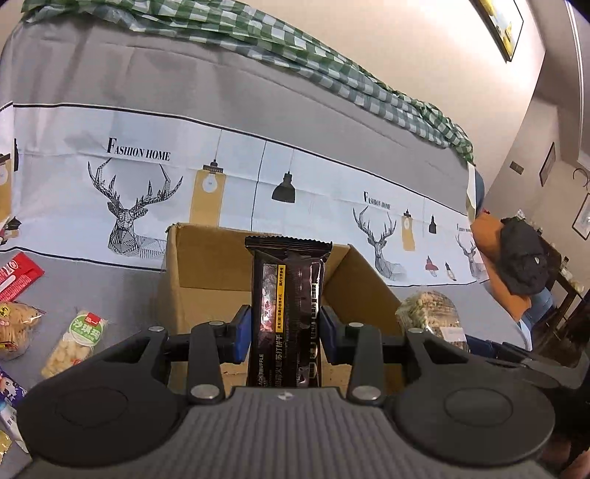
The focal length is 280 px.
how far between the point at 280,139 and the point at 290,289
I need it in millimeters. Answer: around 491 mm
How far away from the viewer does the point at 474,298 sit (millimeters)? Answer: around 828 mm
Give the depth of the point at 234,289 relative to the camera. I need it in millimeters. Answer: around 389 mm
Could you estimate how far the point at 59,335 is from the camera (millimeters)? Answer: around 225 mm
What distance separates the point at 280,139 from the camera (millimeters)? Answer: around 554 mm
